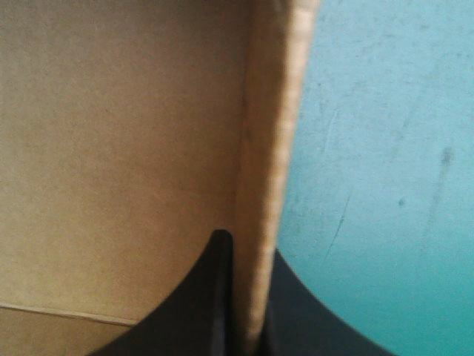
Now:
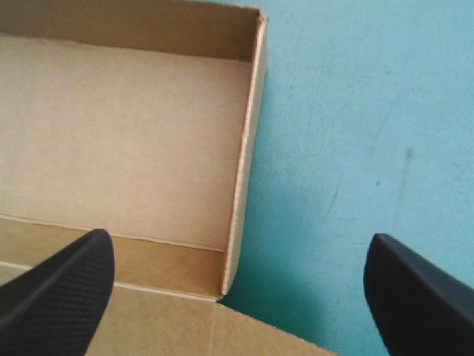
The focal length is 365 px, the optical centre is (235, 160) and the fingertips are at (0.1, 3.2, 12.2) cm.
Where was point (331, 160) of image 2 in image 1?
[335, 170]
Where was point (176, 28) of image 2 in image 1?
out of view
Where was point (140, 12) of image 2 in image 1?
out of view
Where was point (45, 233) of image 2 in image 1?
out of view
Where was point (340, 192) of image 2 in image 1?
[347, 217]
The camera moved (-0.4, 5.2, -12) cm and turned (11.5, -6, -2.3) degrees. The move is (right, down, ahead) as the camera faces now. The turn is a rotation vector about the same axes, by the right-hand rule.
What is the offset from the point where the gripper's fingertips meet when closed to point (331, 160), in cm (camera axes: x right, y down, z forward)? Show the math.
In image 1: (335, 170)
Lens distortion: small
Without the rotation = (335, 170) rotated by (-11.5, 6, 2.3) degrees = (379, 252)
Parallax in y = 252 - 160 = 92 px
Pixels from centre = 252 - 160 = 92 px
Depth = (focal length * move down - pixels from centre * move ahead) / parallax = (365 * 5.2 - 92 * (-12)) / 92 = (1898 - (-1104)) / 92 = 3002 / 92 = 32.6 cm
Right of the camera = (x - centre x) * depth / focal length = (331 - 235) * 32.6 / 365 = 8.6 cm
Down from the camera = (y - centre y) * depth / focal length = (160 - 160) * 32.6 / 365 = 0.0 cm
From the fingertips = (right, down, depth) - fingertips = (8.6, 0.0, 32.6) - (0.1, 3.2, 12.2) = (8.5, -3.2, 20.4) cm
Between the fingers? no
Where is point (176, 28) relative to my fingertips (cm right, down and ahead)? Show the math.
In image 1: out of view, so can't triangulate
Depth by eye ≈ 28.7 cm
Right of the camera = (x - centre x) * depth / focal length = (176 - 235) * 28.7 / 365 = -4.6 cm
Down from the camera = (y - centre y) * depth / focal length = (28 - 160) * 28.7 / 365 = -10.4 cm
From the fingertips = (right, down, depth) - fingertips = (-4.6, -10.4, 28.7) - (0.1, 3.2, 12.2) = (-4.7, -13.6, 16.5) cm
Between the fingers? no
